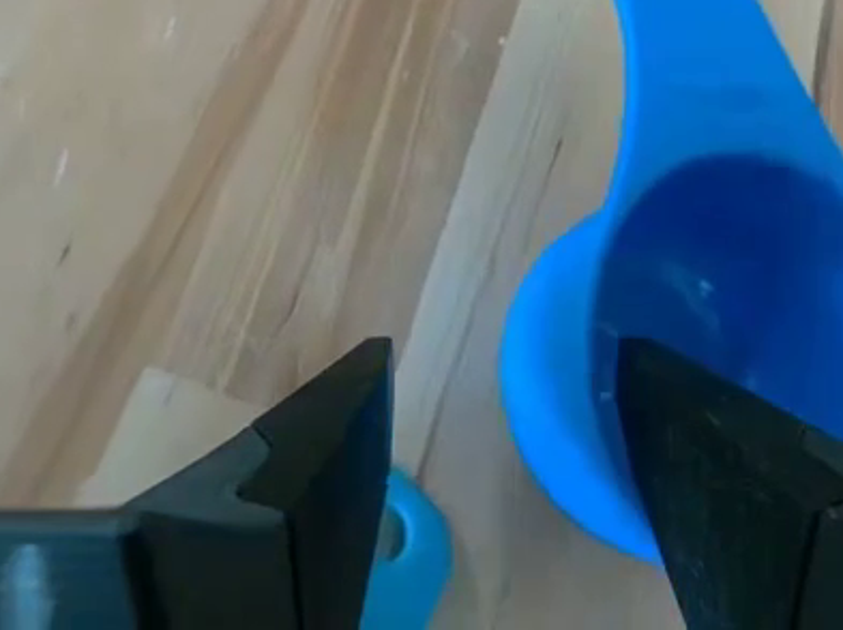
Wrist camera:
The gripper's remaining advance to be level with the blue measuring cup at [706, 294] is 0.035 metres.
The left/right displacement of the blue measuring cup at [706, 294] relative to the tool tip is 0.042 metres to the right.
